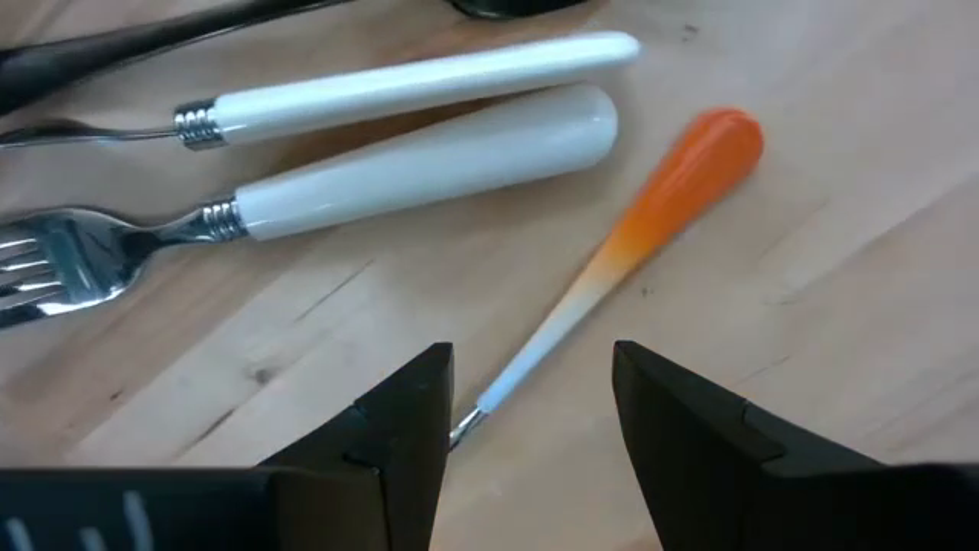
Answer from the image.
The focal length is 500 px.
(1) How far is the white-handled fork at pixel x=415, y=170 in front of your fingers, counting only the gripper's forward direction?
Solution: 1.3 centimetres more.
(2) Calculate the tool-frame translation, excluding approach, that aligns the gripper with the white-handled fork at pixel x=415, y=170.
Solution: Shift 2.7 centimetres to the left and 4.1 centimetres up.
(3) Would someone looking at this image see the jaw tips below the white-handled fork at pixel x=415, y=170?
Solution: Yes.
